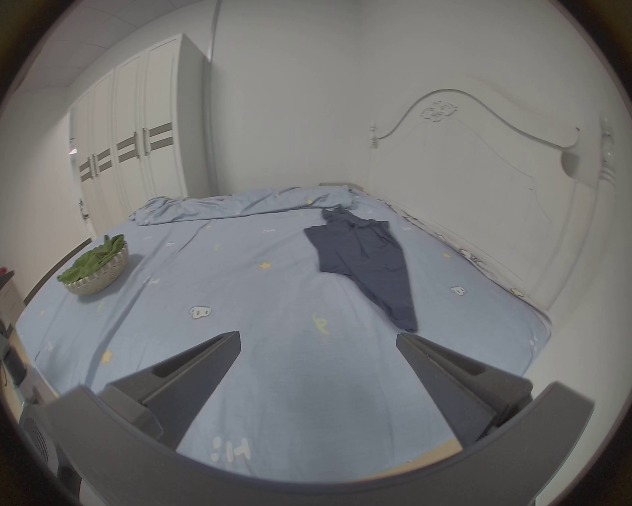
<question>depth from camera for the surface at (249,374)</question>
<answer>20.0 cm</answer>
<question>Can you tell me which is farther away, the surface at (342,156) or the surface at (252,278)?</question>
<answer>the surface at (342,156)</answer>
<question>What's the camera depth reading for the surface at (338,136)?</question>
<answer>156.1 cm</answer>
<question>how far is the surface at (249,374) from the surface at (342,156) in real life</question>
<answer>193.6 cm</answer>
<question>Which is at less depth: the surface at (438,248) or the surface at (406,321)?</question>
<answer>the surface at (406,321)</answer>
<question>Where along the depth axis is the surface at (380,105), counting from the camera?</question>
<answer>94.5 cm</answer>
